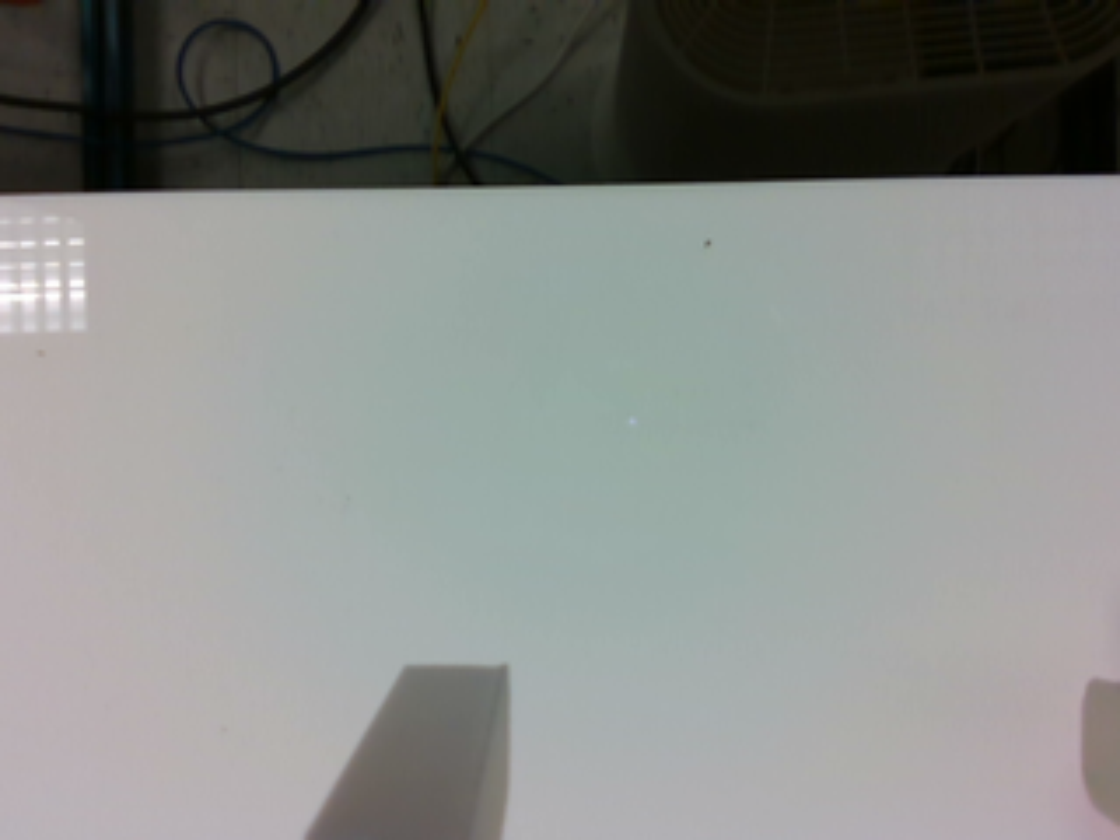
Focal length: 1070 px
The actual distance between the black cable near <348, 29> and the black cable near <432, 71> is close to 107 millimeters.
